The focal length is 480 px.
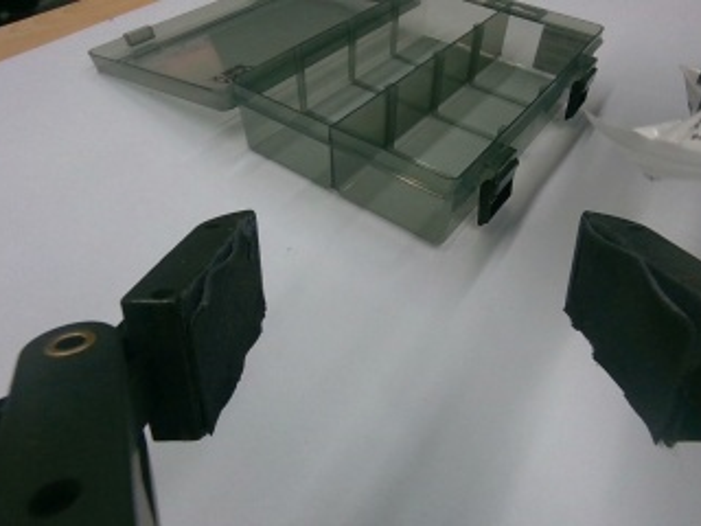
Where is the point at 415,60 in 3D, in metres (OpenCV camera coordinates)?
(0.047, -0.147, 0.342)

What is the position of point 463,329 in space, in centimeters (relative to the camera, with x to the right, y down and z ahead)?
(4.6, 2.7, 19.2)

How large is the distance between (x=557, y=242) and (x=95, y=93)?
0.291m

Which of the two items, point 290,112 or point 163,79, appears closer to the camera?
point 290,112

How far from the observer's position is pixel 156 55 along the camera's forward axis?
0.342 meters

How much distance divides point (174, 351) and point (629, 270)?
0.078 meters

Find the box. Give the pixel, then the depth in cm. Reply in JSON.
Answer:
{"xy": [423, 121], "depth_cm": 29.1}

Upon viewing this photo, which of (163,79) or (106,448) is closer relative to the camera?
(106,448)

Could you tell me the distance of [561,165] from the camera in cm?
26.6

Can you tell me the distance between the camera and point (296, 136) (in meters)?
0.236

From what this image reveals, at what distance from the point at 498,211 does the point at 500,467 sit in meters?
0.126

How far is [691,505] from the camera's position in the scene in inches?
5.73

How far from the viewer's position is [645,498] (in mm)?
147

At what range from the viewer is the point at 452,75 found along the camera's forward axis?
0.298 metres

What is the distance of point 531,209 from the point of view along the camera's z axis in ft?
0.790

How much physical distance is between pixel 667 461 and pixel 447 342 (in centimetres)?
8.5

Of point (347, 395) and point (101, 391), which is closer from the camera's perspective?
point (101, 391)

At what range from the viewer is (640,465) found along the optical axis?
153mm
